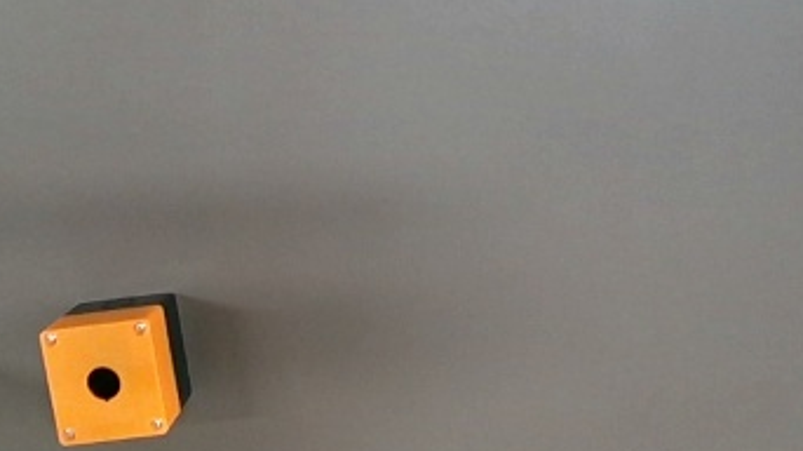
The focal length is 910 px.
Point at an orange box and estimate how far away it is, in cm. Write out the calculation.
Pixel: (113, 355)
Endpoints: (48, 380), (183, 360)
Apparent size = sqrt((183 - 48)^2 + (380 - 360)^2) = 136 px
Real size ≈ 8.5 cm
Depth = focal length * real size / apparent size = 910 * 8.5 / 136 = 56.9 cm
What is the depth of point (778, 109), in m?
0.615
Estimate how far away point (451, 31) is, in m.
0.612
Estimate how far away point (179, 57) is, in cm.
61.7
